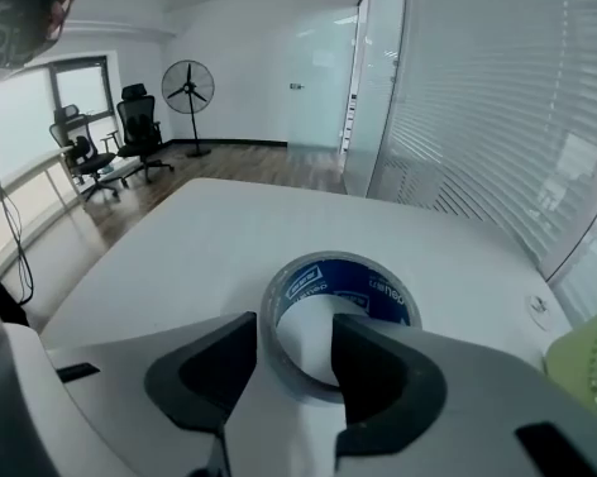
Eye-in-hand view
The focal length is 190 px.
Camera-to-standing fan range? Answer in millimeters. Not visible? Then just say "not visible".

Looking through the camera, the standing fan is about 1737 mm away.

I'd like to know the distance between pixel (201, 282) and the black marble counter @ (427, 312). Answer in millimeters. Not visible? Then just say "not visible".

not visible

